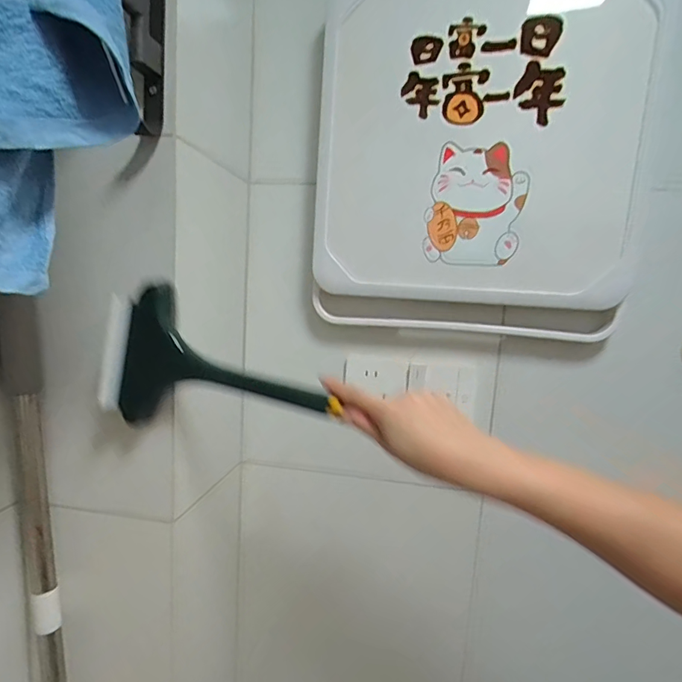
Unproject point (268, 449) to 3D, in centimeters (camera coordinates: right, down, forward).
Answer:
(-10.8, 16.3, 68.4)

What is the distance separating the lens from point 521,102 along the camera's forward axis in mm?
544

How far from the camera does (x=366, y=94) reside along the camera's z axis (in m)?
0.578

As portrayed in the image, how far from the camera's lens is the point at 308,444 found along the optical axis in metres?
0.676

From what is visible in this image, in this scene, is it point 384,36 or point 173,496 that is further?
point 384,36

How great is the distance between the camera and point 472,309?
59.5 cm

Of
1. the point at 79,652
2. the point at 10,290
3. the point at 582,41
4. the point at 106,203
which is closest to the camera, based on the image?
the point at 10,290

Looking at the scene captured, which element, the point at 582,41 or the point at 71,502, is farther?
the point at 582,41

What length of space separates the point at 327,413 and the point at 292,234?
303 mm

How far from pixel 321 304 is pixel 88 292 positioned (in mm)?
276

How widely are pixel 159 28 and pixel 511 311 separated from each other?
47.7 centimetres

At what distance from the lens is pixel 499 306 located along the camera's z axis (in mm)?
586

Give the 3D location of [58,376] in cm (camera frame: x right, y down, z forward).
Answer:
(-30.4, 3.9, 49.2)

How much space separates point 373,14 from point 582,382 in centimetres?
51.4

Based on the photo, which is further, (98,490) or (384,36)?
(384,36)

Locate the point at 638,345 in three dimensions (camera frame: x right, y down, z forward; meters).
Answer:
(0.347, 0.007, 0.555)

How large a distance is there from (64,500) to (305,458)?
0.311 meters

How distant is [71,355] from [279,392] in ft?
0.771

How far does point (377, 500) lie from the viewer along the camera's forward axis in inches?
27.07

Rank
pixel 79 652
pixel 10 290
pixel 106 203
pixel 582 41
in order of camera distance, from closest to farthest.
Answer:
pixel 10 290 → pixel 106 203 → pixel 79 652 → pixel 582 41

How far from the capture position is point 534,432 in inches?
24.98

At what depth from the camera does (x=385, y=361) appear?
63.1cm

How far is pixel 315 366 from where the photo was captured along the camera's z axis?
2.103 feet
